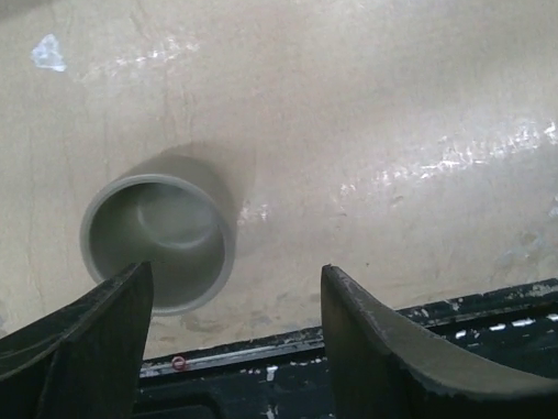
1. Does the TCP fall short of the cup at x=158, y=242 after 2 in along its heading?
Yes.
2. Would the gripper have to move left or right to meet the cup at x=158, y=242?
Left.
